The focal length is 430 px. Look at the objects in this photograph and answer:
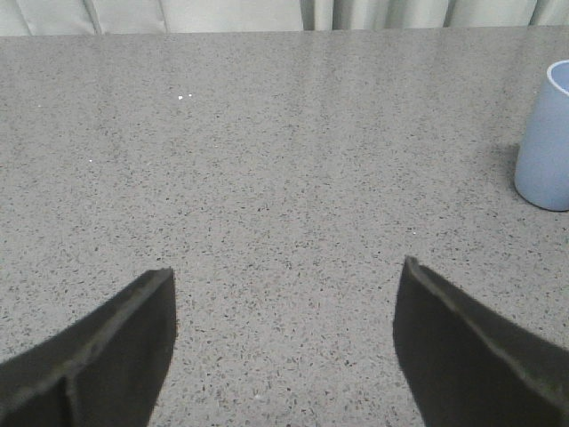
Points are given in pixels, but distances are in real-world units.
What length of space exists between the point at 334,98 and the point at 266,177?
163 millimetres

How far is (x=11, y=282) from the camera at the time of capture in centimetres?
30.7

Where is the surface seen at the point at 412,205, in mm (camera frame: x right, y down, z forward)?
(109, 11, 374)

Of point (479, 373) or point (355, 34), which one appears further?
point (355, 34)

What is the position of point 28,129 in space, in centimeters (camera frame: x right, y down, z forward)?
(-26.1, -6.5, 44.6)

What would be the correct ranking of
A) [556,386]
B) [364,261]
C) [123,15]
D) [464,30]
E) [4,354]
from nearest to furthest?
[556,386], [4,354], [364,261], [123,15], [464,30]

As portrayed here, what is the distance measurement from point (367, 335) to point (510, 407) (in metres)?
0.221

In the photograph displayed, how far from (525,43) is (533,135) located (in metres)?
0.359

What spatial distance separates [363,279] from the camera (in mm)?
315

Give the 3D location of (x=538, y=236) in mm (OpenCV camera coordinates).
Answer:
(202, 34, 351)

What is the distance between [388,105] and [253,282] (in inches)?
11.21

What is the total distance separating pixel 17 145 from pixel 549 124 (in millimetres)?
467

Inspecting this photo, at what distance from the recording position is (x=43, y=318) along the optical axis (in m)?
0.287

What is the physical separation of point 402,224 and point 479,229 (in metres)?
0.062

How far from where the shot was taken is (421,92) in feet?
1.705

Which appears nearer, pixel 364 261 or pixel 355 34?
pixel 364 261

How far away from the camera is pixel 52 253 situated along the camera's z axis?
327 millimetres

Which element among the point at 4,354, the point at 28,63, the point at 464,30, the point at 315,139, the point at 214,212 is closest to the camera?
the point at 4,354

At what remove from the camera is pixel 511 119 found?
0.479 m

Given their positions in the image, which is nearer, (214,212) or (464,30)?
(214,212)

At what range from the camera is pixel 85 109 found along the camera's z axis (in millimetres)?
475

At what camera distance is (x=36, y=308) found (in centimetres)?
29.3

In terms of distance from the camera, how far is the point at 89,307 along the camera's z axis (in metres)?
0.294
